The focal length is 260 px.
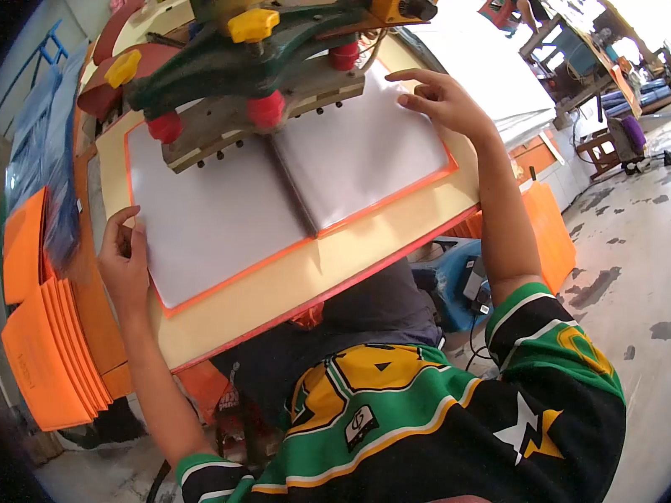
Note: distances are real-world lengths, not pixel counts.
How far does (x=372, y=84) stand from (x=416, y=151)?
140mm

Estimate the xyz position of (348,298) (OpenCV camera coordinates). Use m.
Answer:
(0.025, 0.093, 0.503)

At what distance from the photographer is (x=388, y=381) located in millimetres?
311

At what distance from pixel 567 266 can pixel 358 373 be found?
88.6 cm

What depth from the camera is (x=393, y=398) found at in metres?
0.254

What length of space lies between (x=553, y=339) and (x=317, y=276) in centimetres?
29.3

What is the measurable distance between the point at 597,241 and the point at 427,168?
3.618ft

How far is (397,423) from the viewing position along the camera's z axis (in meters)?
0.213

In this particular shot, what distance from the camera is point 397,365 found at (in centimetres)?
32.4

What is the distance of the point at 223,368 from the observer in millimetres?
570

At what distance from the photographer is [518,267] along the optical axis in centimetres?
31.5

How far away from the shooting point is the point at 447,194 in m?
0.356

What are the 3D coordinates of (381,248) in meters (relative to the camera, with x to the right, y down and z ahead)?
(0.060, -0.004, 0.340)

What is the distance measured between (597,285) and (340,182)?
0.870 m

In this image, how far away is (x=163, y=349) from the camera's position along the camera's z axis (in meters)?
0.301

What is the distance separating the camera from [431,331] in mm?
487

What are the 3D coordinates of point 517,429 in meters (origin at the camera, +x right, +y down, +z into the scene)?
(0.148, 0.153, 0.136)

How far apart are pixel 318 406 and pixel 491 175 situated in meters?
0.418
